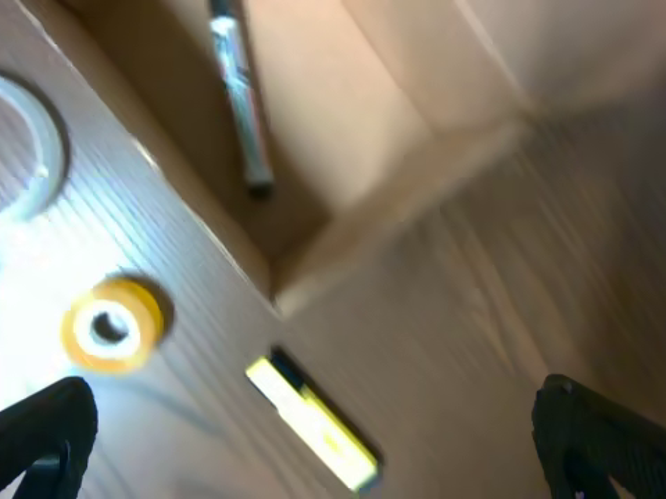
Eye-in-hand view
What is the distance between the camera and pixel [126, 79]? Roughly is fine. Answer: about 10 inches
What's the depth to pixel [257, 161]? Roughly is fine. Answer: about 11 inches
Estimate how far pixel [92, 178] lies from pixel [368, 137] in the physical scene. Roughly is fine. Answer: about 7 inches
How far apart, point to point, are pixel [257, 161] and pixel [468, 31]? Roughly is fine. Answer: about 5 inches
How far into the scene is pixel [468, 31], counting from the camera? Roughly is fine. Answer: about 7 inches
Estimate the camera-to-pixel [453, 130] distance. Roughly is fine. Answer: about 10 inches
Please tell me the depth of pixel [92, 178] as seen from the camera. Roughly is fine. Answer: about 10 inches
